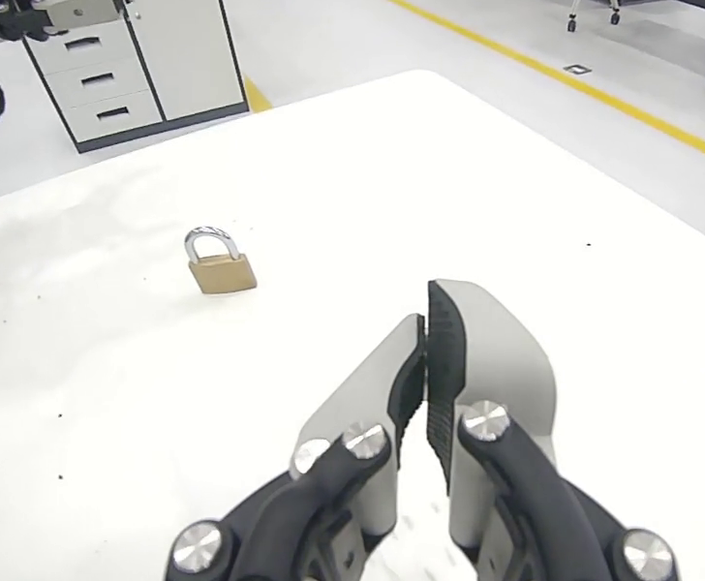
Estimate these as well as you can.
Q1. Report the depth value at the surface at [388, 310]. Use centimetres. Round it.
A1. approximately 36 cm

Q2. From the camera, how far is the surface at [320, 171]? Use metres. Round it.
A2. approximately 0.51 m

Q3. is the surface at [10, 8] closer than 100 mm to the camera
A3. no

